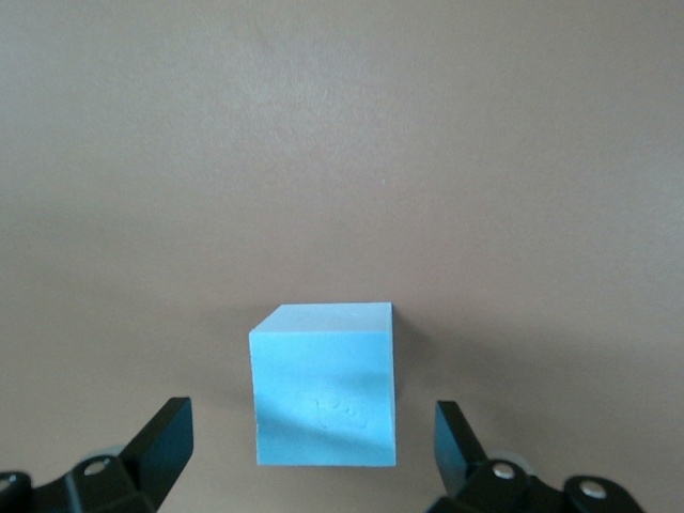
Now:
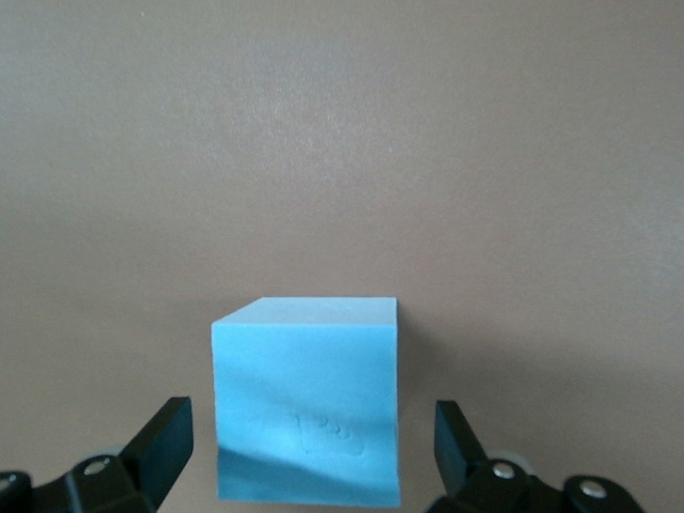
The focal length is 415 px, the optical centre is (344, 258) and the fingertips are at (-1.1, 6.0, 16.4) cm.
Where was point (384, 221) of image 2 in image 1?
[383, 227]
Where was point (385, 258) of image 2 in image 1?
[383, 263]
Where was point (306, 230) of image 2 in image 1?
[314, 238]
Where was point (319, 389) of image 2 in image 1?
[332, 380]
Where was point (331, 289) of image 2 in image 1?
[338, 292]
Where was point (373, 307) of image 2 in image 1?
[372, 312]
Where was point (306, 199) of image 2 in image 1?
[312, 207]
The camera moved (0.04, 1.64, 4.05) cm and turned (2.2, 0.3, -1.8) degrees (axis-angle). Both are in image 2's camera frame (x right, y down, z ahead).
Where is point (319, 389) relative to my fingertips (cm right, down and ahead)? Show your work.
Same point in image 1: (332, 380)
Lens distortion: small
Without the rotation = (332, 380) rotated by (-2.2, -0.3, 1.8) degrees = (326, 397)
Parallax in y = 397 - 389 = 8 px, too small to triangulate
Depth: about 12.3 cm
Right of the camera = (x - centre x) * depth / focal length = (319 - 344) * 12.3 / 415 = -0.7 cm
Down from the camera = (y - centre y) * depth / focal length = (389 - 258) * 12.3 / 415 = 3.9 cm
Offset = (right, down, depth) - fingertips = (-0.7, 3.9, 12.3) - (-1.1, 6.0, 16.4) = (0.4, -2.1, -4.1) cm
Is that point where the fingertips would close? no
